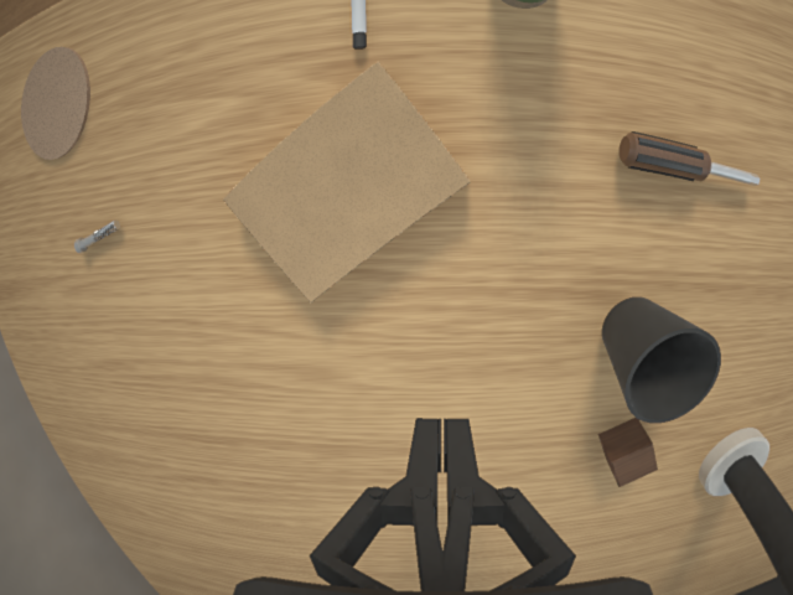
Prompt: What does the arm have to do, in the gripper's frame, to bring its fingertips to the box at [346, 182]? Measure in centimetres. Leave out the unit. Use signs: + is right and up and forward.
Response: [-6, 8, 11]

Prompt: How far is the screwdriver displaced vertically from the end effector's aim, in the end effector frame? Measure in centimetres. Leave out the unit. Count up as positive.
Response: 10

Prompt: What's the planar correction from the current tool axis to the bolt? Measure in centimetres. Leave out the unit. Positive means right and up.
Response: [-28, 6]

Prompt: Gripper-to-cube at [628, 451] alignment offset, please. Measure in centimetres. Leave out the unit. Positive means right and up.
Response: [15, -13]

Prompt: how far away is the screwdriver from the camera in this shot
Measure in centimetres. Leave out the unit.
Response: 24

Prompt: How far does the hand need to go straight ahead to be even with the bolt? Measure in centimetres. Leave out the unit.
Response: 12

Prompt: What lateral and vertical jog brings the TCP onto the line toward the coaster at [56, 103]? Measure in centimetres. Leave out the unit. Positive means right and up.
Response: [-31, 18]

